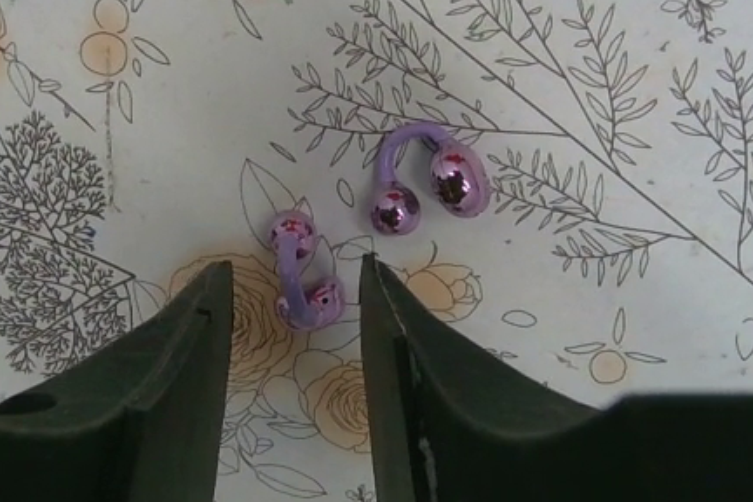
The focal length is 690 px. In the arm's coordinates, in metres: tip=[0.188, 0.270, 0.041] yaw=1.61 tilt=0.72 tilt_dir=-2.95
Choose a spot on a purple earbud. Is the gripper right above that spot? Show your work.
Purple earbud: pixel (459, 176)
Spot straight below the gripper: (310, 249)
Offset right in the picture ≈ 0.035 m
Offset up in the picture ≈ 0.020 m
Picture right, in the arm's axes = (cos(yaw), sin(yaw)) = (cos(1.61), sin(1.61)) = (-0.039, 0.999)
Picture up, in the arm's axes = (-sin(yaw), cos(yaw)) = (-0.999, -0.039)
Move = offset right × picture right + offset up × picture up = 0.035 × (-0.039, 0.999) + 0.020 × (-0.999, -0.039) = (-0.021, 0.034) m
New position = tip + move = (0.188, 0.270) + (-0.021, 0.034) = (0.167, 0.304) m
Distance to move = √((-0.021)² + 0.034²) = 0.040 m
Lined up (within 0.02 m)? 0.040 ≥ 0.02, so no
